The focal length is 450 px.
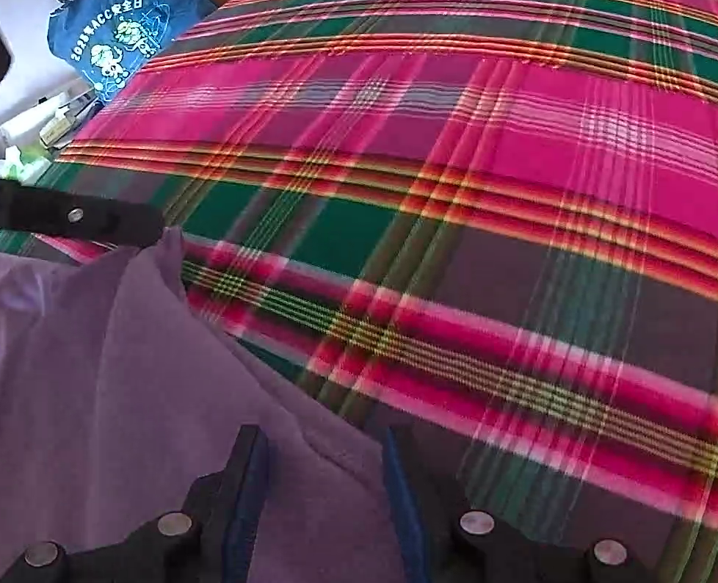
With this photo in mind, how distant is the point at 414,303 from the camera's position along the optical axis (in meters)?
0.15

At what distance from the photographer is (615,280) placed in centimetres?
13.7

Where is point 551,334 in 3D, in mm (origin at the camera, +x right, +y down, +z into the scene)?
(62, 13, 134)

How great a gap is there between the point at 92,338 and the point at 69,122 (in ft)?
2.57

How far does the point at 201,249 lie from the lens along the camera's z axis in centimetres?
20.4

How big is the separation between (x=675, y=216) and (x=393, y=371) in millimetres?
126

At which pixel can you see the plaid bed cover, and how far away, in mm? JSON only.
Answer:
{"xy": [548, 184], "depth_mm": 167}

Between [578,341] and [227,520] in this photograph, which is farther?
[578,341]

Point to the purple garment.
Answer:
(94, 392)

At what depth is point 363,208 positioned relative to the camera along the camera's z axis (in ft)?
0.61

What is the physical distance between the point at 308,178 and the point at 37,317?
0.17 m

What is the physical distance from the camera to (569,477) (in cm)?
10.9

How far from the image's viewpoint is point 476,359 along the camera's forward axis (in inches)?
5.41

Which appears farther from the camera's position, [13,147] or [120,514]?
[13,147]

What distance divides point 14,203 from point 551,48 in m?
0.28

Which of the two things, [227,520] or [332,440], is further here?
[332,440]

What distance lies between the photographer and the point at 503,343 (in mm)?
138

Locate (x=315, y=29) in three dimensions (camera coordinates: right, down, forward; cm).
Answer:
(-3.1, -20.9, 31.4)

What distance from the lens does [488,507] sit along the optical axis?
0.11m
